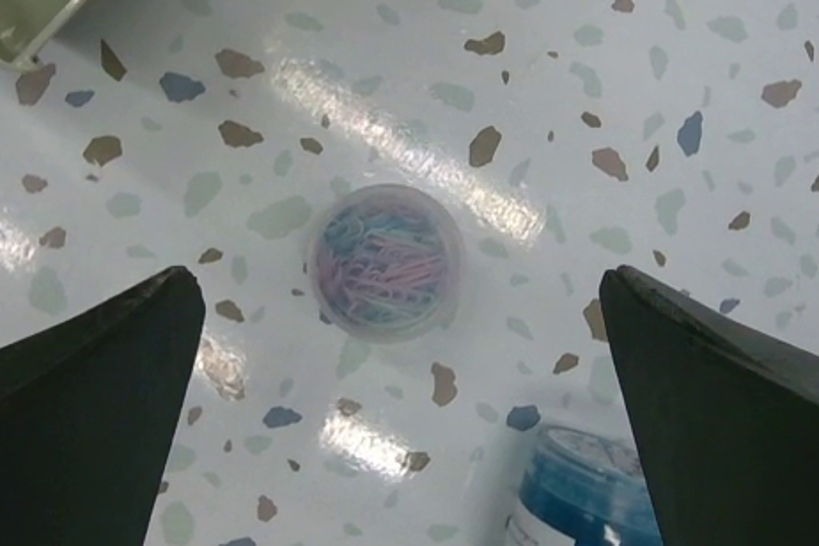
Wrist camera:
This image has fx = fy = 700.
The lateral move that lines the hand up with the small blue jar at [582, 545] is 2.7 in right.
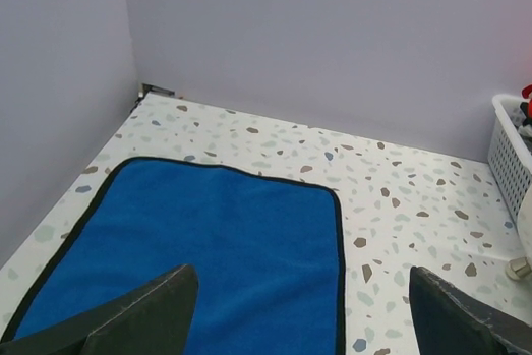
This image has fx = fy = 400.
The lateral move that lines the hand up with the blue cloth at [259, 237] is 2.4 in left.
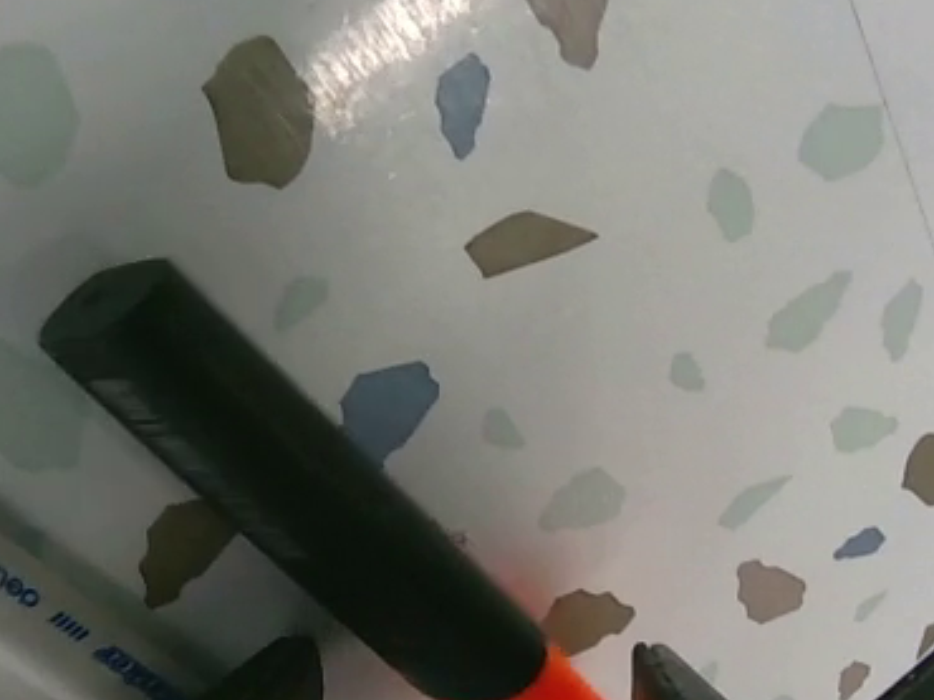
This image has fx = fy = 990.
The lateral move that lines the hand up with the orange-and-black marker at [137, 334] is 1.3 in left.
